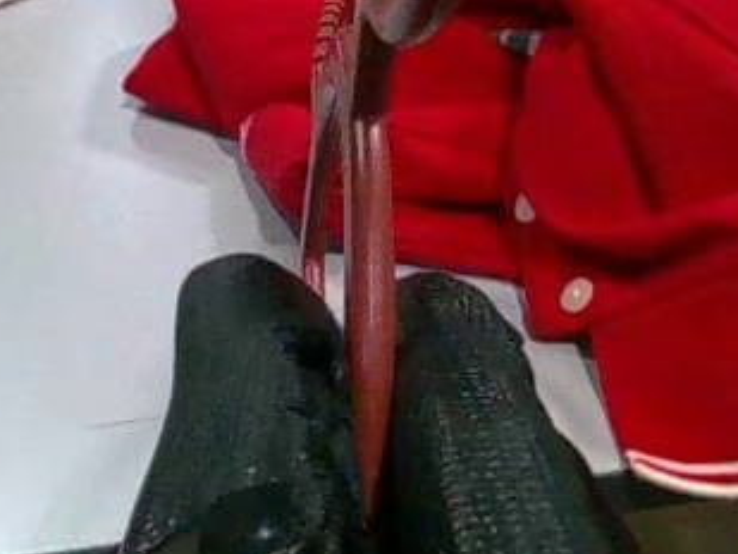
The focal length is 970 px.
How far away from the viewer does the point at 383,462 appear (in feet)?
0.24

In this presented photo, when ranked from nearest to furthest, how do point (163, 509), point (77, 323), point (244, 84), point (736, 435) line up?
point (163, 509) < point (736, 435) < point (77, 323) < point (244, 84)

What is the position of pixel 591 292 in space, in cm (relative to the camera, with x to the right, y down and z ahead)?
(6.0, 0.4, 27.5)

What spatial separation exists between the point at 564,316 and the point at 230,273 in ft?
0.68

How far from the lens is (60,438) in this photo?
252mm

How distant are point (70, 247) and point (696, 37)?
209 mm

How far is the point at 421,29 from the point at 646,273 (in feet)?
0.71

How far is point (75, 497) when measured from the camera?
236mm

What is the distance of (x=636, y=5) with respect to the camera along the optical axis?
0.29 m

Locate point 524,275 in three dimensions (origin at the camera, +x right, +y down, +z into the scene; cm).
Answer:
(4.5, -0.1, 29.3)

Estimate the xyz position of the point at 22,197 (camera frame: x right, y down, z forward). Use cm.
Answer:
(-13.2, -3.0, 35.4)

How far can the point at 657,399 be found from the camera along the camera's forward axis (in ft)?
0.81

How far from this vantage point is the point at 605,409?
25.8 cm

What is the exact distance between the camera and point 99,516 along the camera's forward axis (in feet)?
0.76

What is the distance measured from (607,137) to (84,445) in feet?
0.57

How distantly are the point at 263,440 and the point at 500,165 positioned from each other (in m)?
0.26

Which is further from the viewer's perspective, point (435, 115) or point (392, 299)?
point (435, 115)

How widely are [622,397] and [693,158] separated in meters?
0.07

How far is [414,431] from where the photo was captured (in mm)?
70

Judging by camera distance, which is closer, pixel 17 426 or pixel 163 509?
pixel 163 509

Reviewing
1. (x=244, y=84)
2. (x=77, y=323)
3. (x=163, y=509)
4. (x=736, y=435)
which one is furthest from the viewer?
(x=244, y=84)

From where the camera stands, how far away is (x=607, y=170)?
28.7cm
